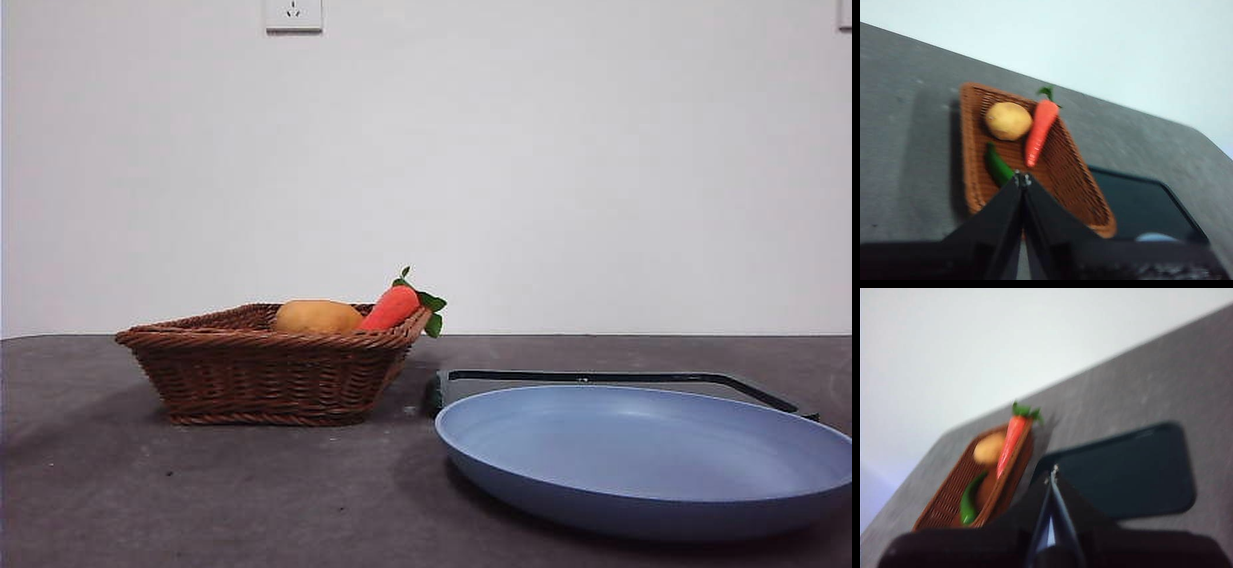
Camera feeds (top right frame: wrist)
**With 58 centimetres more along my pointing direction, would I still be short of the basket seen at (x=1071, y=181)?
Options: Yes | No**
No

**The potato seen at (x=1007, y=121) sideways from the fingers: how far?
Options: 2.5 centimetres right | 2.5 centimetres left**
2.5 centimetres left

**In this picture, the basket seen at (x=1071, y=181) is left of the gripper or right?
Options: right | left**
right

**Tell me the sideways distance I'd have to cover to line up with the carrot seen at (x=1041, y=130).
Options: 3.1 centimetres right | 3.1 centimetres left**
3.1 centimetres right

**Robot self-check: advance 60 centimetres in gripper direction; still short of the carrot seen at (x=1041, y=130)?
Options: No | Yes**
No

